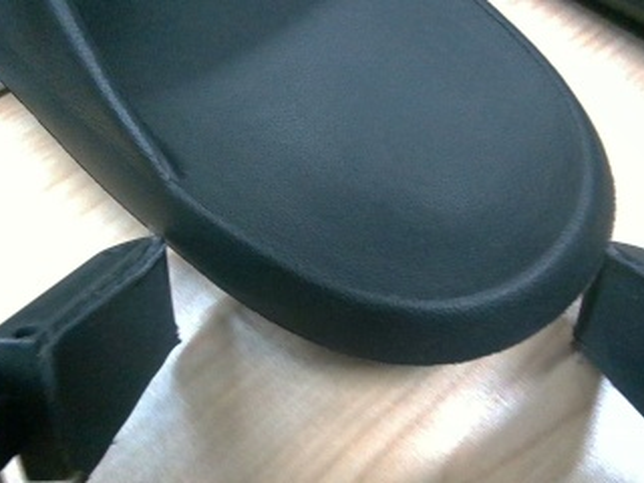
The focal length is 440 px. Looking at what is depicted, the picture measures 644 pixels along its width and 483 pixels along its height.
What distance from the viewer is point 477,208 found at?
0.084 metres

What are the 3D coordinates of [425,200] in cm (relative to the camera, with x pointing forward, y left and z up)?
(8.6, -2.1, 0.8)

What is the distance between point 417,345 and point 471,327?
10 mm

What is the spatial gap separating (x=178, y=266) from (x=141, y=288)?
0.031 meters

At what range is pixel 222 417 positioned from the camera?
92 mm

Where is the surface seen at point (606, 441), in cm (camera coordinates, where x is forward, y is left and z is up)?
(8.4, -5.6, -3.9)

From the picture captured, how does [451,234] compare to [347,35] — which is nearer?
[451,234]

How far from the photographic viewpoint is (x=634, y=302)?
71 mm

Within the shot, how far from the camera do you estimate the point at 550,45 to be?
13.3cm

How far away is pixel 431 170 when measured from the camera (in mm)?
89

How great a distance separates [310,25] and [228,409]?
9.1 centimetres

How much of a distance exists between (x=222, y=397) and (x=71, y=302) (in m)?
0.041

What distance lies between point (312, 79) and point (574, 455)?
0.096m

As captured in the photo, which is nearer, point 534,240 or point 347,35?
point 534,240

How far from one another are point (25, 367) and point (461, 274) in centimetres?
6.6

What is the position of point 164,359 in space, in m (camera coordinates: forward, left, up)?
(0.089, 0.032, -0.024)

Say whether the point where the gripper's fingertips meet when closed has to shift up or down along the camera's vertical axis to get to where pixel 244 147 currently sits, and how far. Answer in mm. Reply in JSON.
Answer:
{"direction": "up", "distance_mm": 26}

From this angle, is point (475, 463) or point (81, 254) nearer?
point (475, 463)

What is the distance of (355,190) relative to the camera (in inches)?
3.41

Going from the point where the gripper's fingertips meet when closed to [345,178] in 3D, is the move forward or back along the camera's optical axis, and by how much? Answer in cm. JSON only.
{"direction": "back", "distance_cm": 2.4}

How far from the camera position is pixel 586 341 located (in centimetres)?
8.8

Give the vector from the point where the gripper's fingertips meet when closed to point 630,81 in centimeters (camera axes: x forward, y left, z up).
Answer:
(1.2, -7.7, 5.3)

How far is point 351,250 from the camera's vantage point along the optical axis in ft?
0.259

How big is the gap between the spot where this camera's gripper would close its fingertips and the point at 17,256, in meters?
0.093

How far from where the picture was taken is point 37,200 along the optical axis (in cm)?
12.2
